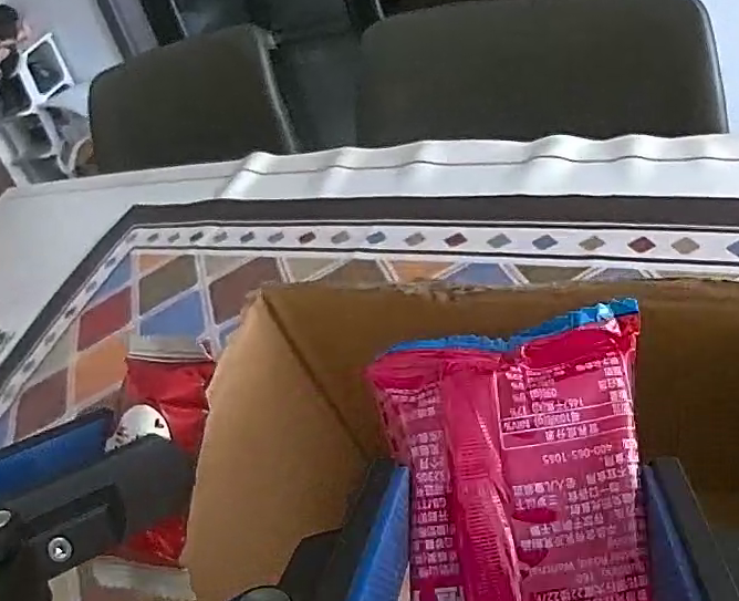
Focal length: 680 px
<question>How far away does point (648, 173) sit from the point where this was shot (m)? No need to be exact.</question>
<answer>~0.50 meters</answer>
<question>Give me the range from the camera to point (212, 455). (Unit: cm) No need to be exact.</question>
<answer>~26 centimeters</answer>
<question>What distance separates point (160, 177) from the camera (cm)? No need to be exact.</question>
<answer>~84 centimeters</answer>
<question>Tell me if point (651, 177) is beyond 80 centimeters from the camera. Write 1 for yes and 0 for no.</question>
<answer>0</answer>
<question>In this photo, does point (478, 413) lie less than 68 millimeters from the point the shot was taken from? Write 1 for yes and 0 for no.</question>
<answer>0</answer>
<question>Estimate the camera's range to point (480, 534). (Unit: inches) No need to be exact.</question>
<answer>~4 inches</answer>
